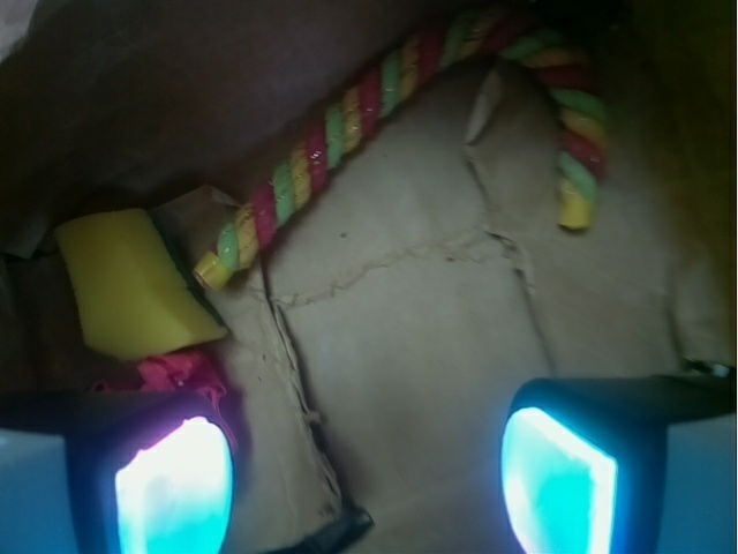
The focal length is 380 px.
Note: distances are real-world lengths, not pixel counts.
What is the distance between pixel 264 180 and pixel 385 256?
0.058 m

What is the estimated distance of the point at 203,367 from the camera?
144 millimetres

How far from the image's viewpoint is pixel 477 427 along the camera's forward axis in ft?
0.476

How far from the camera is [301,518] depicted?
14.0 centimetres

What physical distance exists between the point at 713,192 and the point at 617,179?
0.034m

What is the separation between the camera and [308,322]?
0.505 feet

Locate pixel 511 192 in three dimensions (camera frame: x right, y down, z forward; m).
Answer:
(0.064, -0.036, 0.150)

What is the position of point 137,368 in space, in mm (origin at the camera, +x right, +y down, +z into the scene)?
(-83, 34, 144)

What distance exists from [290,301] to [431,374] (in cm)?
6.3

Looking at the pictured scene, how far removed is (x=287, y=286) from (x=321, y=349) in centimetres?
2.9

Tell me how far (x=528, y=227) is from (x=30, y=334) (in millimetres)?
215

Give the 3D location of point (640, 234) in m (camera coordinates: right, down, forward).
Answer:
(0.116, -0.019, 0.145)

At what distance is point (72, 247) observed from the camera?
0.132 metres

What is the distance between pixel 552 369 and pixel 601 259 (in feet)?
0.159

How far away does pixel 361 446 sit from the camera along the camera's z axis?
147mm

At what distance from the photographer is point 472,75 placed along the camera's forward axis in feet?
0.513

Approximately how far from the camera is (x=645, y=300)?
0.145 metres

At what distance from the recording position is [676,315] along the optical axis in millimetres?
141
